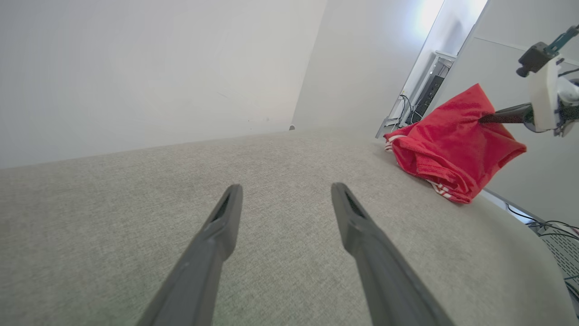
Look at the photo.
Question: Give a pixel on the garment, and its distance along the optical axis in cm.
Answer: (448,145), 39.3 centimetres

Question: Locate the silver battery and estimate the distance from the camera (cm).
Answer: I can't tell, because I don't see any silver battery.

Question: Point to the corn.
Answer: I don't see any corn in this image.

